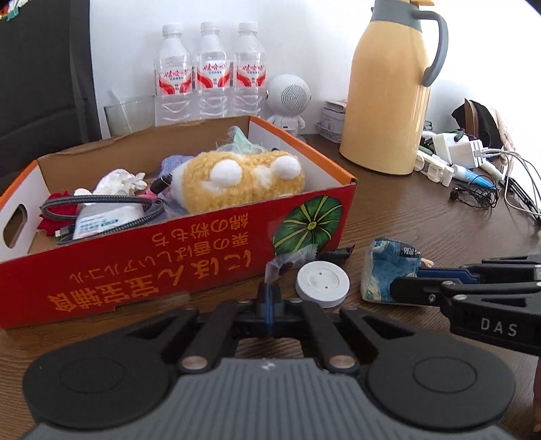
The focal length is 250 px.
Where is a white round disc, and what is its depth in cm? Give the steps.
Position in the image: (322, 283)
Opposite edges: (298, 272), (346, 294)
Size in pixels = sqrt((346 - 298)^2 + (294 - 272)^2) = 53 px
True size ≈ 3.9 cm
Distance from the camera = focal length * true size / size in pixels = 250 * 3.9 / 53 = 18.4 cm
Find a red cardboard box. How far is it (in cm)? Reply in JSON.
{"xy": [200, 242], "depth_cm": 14.7}
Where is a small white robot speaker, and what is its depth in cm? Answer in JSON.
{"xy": [288, 92], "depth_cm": 38.4}
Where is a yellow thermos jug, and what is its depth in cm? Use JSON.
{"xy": [391, 78], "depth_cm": 28.8}
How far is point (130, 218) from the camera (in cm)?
17.2
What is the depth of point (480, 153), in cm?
38.1
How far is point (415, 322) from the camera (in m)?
0.159
